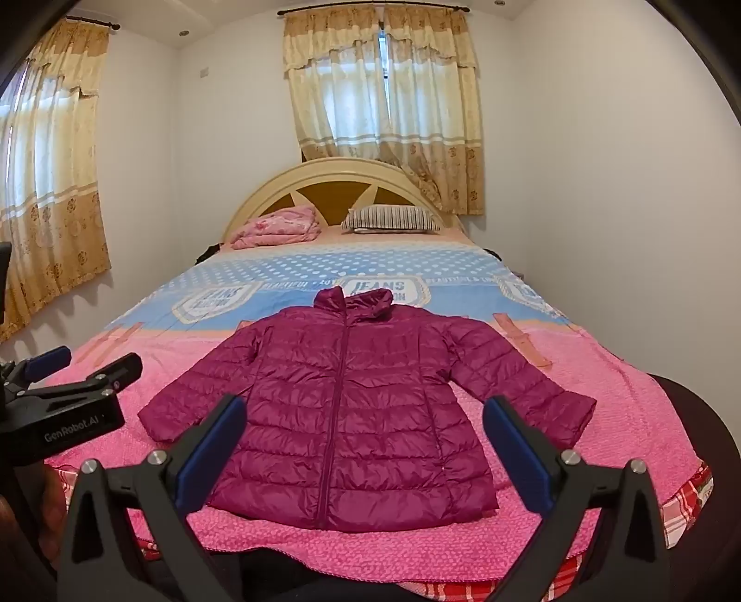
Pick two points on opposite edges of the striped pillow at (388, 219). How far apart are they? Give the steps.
True size ≈ 57.6 cm
Endpoints: (345, 219), (434, 219)
Apparent size = 434 - 345 = 89 px
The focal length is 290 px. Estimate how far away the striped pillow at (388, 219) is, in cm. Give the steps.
Depth = focal length × true size / apparent size = 290 × 57.6 / 89 = 187.7 cm
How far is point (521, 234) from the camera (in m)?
2.039
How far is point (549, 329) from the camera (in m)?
0.646
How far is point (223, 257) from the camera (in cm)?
151.9
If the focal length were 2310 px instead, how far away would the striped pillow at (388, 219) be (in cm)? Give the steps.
Depth = focal length × true size / apparent size = 2310 × 57.6 / 89 = 1495.0 cm
